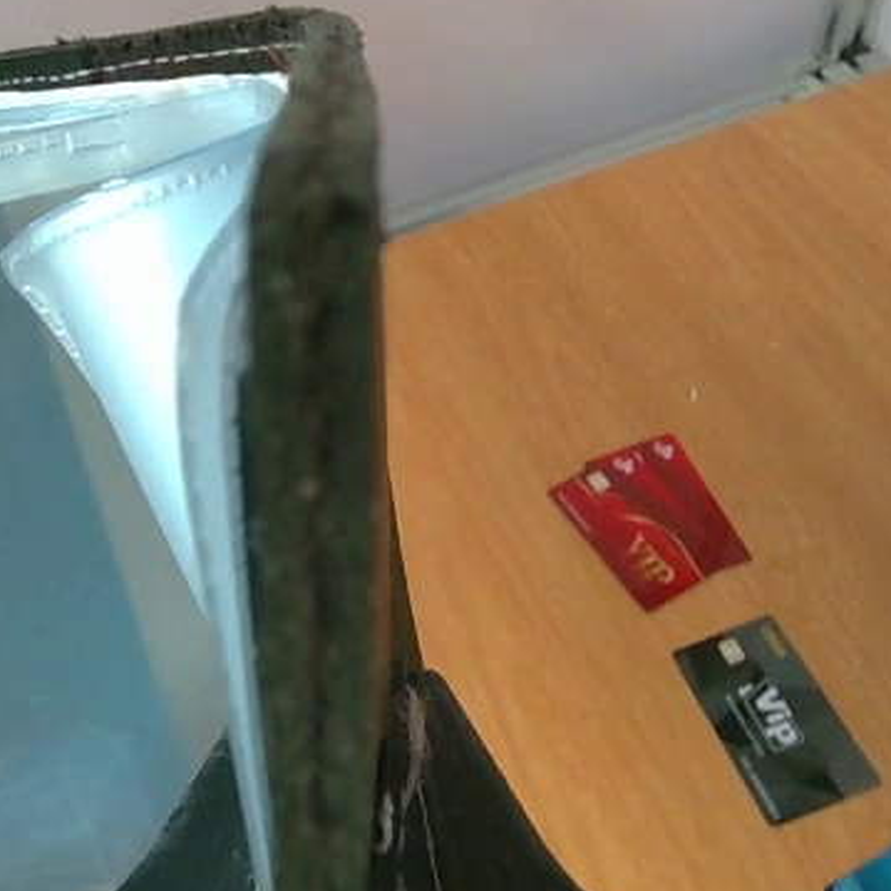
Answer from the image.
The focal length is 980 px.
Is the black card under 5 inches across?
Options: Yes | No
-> Yes
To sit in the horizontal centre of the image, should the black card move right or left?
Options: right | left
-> left
